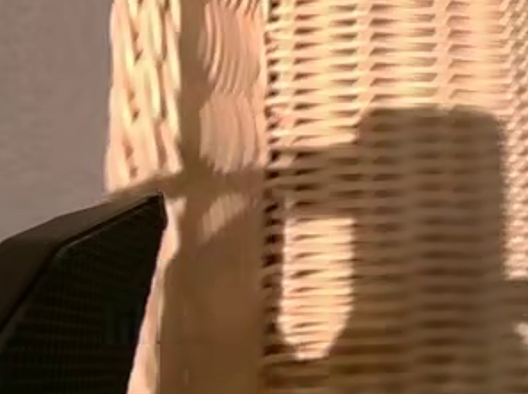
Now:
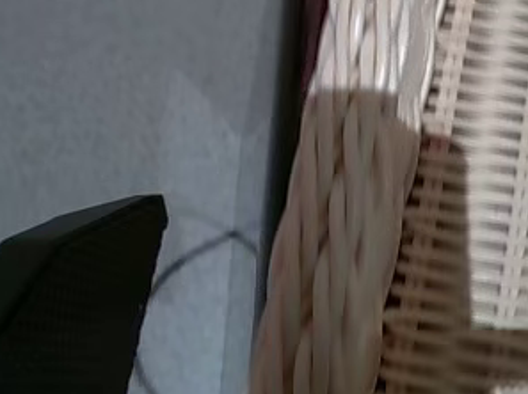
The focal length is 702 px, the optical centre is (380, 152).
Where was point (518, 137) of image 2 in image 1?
[356, 100]
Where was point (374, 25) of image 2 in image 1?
[165, 42]
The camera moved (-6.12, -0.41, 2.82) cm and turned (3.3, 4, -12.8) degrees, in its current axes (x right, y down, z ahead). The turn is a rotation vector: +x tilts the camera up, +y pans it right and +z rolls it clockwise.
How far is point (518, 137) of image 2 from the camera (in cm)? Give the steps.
Match in image 1: (356, 100)
Lens distortion: small
With the camera's turn undone = (356, 100) rotated by (-3.3, -4, 12.8) degrees = (315, 131)
Parallax in x = 315 - 518 = -203 px
Pixels from centre = 315 - 380 = -65 px
Depth = (focal length * move right - pixels from centre * move ahead) / parallax = (702 * (-6.12) - (-65) * 2.82) / (-203) = (-4296.24 - (-183.3)) / (-203) = -4112.94 / (-203) = 20.3 cm
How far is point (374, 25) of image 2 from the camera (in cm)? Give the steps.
Match in image 1: (165, 42)
Lens distortion: small
With the camera's turn undone = (165, 42) rotated by (-3.3, -4, 12.8) degrees = (139, 30)
Parallax in x = 139 - 374 = -235 px
Pixels from centre = 139 - 380 = -241 px
Depth = (focal length * move right - pixels from centre * move ahead) / parallax = (702 * (-6.12) - (-241) * 2.82) / (-235) = (-4296.24 - (-679.62)) / (-235) = -3616.62 / (-235) = 15.4 cm
